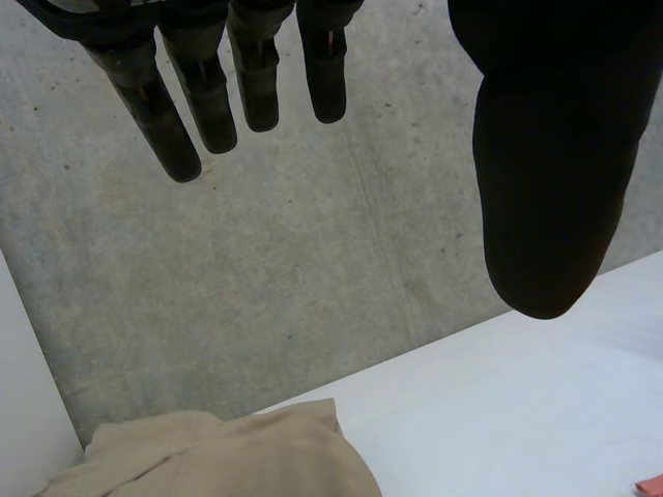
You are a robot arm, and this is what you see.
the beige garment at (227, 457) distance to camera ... 352 millimetres.
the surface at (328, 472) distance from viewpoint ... 332 millimetres.
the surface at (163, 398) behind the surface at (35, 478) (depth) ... 146 millimetres.
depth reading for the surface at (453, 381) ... 567 millimetres.
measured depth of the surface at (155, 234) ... 642 millimetres.
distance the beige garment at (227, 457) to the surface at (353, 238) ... 424 millimetres.
